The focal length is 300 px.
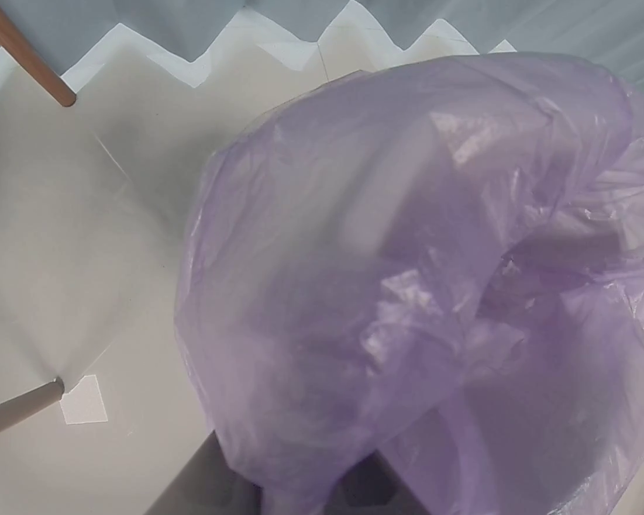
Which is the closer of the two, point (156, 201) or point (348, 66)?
point (156, 201)

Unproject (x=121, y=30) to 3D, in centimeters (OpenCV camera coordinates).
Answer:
(-30.9, -35.9, 33.4)

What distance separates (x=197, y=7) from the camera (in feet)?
0.860

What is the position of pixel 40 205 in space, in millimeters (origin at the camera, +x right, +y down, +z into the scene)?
(-388, -66, 306)

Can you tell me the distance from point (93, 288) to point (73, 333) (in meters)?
0.070

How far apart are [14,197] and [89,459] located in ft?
1.312

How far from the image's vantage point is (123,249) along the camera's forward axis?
13.64 inches

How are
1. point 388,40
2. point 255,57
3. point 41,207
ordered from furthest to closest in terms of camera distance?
point 388,40
point 255,57
point 41,207

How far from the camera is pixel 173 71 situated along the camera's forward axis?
36.7cm

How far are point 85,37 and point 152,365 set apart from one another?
1.555ft

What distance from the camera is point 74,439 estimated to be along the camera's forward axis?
309 mm

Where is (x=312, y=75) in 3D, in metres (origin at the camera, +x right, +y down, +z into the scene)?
(-0.009, -0.290, 0.434)

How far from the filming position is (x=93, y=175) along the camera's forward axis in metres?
0.333

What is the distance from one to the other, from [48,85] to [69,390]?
418 millimetres

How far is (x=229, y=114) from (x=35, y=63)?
0.270m

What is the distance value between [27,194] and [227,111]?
12.65 inches

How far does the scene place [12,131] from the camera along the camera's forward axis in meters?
0.285

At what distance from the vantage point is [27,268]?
29.9cm

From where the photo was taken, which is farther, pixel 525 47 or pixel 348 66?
pixel 525 47

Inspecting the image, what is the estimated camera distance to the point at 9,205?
0.288 m

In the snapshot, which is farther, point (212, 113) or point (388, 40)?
point (388, 40)

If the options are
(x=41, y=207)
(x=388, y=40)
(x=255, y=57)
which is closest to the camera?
(x=41, y=207)

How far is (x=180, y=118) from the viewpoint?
1.218ft
